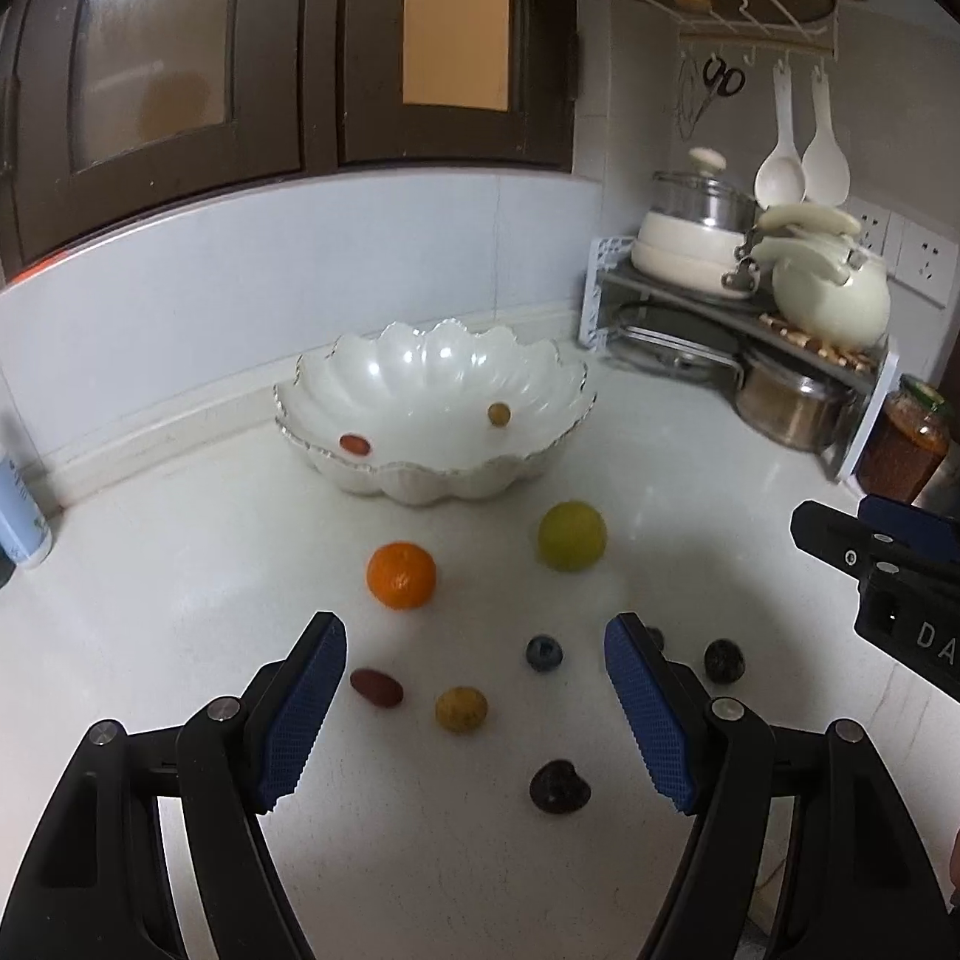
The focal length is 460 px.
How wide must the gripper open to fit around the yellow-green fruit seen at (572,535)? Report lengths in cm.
5 cm

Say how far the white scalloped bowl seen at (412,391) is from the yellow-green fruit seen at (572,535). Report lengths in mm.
272 mm

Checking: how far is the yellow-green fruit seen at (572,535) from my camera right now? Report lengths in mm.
295 mm

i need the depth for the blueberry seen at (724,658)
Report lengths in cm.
24 cm

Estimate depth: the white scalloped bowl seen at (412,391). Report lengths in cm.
49 cm

